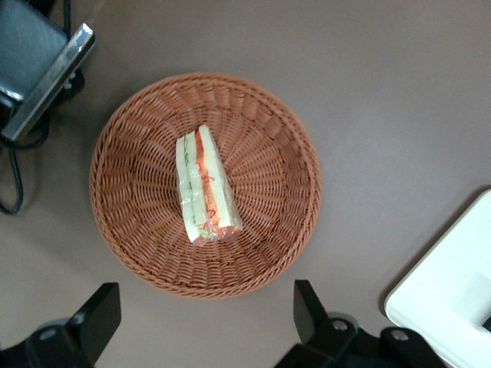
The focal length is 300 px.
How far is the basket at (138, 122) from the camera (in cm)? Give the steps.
Physical size: about 29.0 cm
Opposite edges: (89, 172), (320, 198)
Size in pixels = sqrt((320 - 89)^2 + (198 - 172)^2) = 232 px
Depth = focal length * physical size / size in pixels = 300 * 29.0 / 232 = 37.5 cm
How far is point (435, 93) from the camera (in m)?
0.413
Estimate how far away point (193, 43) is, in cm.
39.3
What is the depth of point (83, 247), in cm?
44.3
